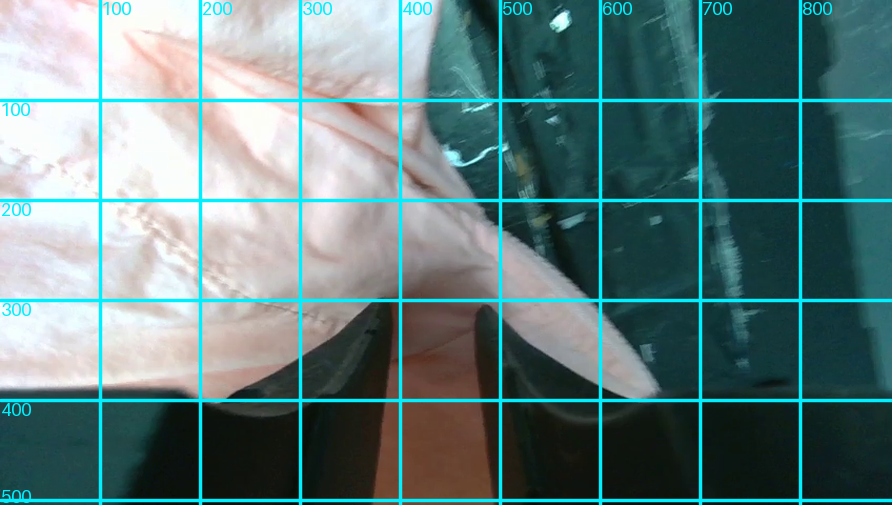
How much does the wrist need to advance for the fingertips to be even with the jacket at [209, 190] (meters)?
0.018 meters

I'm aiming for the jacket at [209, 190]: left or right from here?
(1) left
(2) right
1

